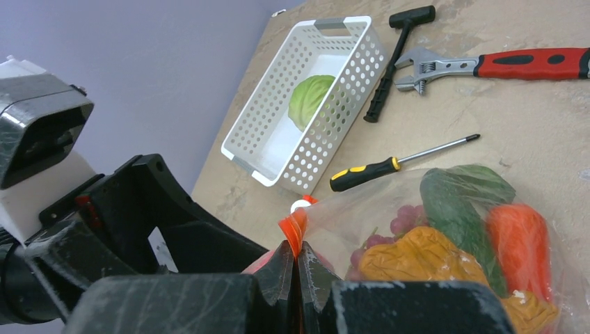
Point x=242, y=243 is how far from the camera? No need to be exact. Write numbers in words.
twenty-one centimetres
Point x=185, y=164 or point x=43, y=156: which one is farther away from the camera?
point x=185, y=164
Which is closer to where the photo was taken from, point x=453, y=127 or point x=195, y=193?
point x=453, y=127
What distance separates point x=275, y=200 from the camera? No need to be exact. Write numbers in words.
fifty-five centimetres
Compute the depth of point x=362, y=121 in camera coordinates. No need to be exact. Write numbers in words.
forty-nine centimetres
